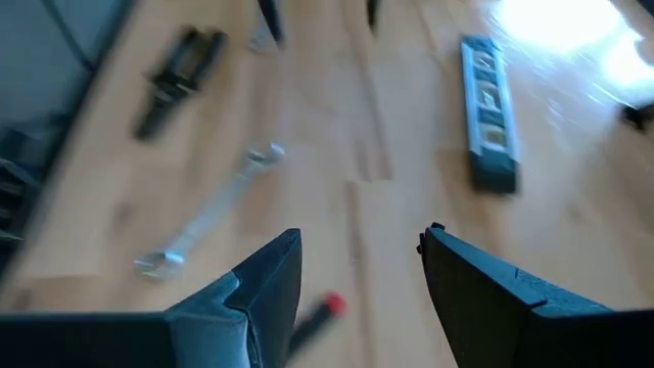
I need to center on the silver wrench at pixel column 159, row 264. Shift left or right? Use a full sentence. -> Aligning the TCP with the silver wrench at pixel column 159, row 264 requires a shift to the left.
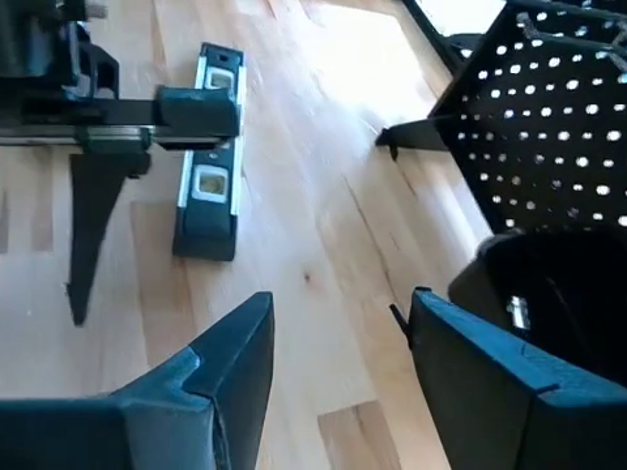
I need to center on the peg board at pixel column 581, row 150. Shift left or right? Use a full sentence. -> Aligning the TCP with the peg board at pixel column 581, row 150 requires a shift to the right.
